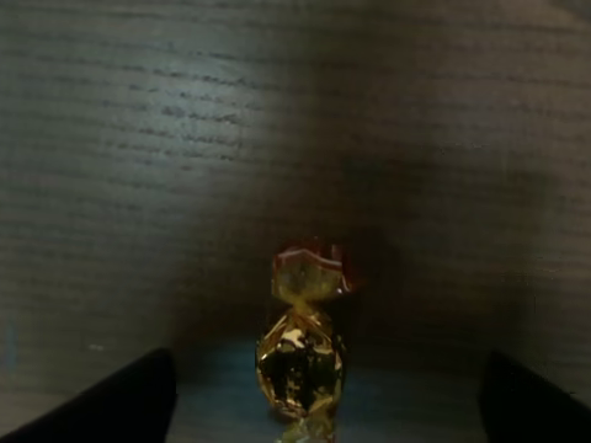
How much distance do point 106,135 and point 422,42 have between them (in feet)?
0.241

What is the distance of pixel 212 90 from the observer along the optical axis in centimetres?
9.1

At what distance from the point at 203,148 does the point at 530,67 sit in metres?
0.075

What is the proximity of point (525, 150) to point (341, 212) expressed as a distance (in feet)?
0.146

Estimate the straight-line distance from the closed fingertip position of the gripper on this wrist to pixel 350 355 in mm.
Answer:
7

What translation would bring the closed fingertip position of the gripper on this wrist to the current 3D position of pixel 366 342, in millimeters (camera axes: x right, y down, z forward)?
(9, -1, 2)

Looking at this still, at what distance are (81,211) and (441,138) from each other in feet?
0.280

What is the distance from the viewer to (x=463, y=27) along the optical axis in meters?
0.084

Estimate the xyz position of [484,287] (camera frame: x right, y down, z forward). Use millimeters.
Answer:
(47, 16, 96)

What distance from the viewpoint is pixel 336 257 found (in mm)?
88

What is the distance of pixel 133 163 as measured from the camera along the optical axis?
0.096 metres

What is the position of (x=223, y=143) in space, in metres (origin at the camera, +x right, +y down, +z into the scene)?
(-0.016, -0.018, 0.093)

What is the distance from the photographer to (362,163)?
92 millimetres

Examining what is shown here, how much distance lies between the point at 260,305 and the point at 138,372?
31mm

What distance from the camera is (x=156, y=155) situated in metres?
0.095

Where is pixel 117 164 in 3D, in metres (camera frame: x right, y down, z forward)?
(-0.041, -0.013, 0.096)

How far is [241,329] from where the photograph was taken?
103 millimetres

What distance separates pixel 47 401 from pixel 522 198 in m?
0.132

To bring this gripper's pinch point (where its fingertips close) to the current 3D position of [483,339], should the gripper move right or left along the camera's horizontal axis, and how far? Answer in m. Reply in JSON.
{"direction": "right", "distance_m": 0.039}

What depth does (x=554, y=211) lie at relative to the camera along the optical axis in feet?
0.296

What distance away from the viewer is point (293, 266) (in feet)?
0.289
